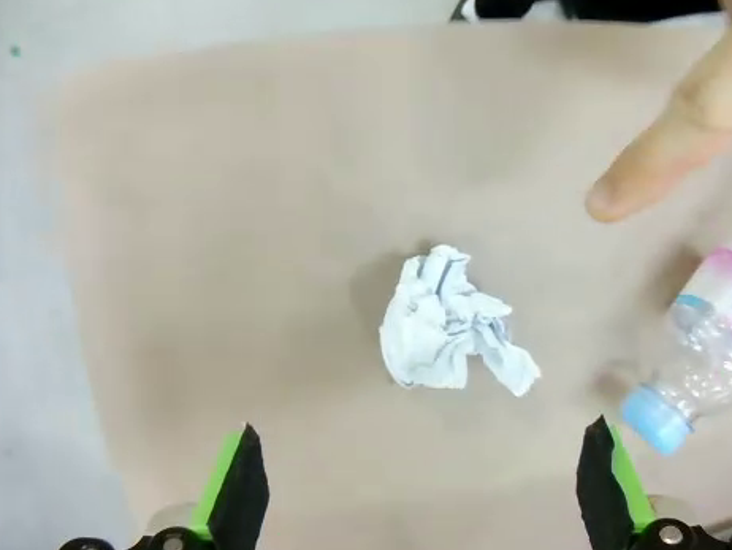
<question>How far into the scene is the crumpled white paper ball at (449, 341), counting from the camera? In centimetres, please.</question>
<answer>20.7 centimetres</answer>
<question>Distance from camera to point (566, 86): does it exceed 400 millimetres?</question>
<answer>nope</answer>
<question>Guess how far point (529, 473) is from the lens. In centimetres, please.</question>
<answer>25.0 centimetres</answer>
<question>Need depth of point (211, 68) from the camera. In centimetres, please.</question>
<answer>21.3 centimetres</answer>
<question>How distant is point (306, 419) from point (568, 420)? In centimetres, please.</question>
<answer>11.9 centimetres</answer>
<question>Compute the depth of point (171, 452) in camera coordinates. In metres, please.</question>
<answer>0.235 metres</answer>
